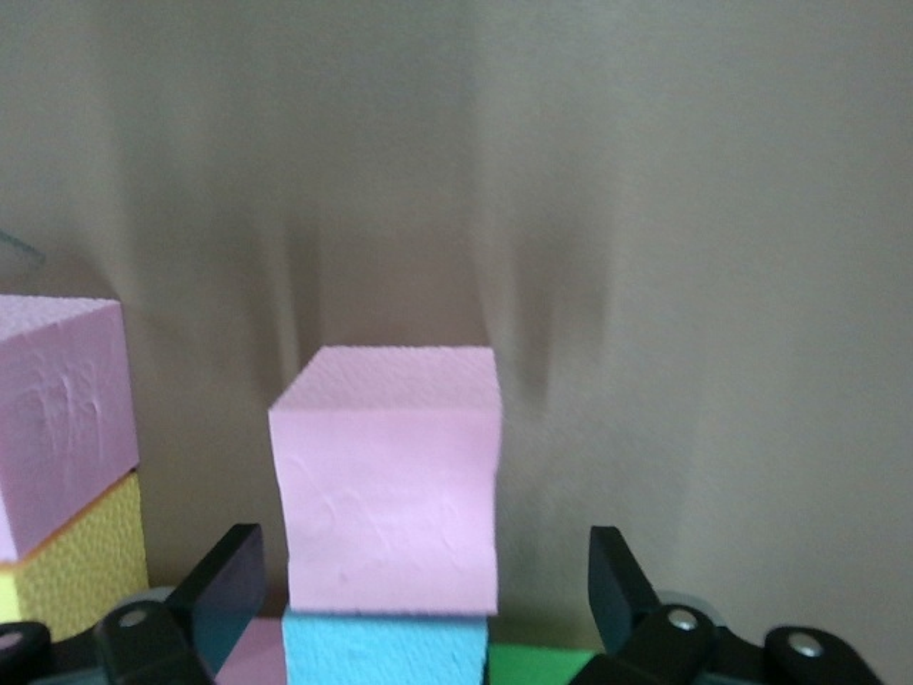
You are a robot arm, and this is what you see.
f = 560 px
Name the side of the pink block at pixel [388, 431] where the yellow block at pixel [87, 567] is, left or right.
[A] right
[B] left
[B] left
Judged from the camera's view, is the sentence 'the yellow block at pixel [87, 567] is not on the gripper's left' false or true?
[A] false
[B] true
[A] false
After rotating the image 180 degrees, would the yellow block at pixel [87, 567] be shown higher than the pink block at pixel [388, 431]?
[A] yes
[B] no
[A] yes
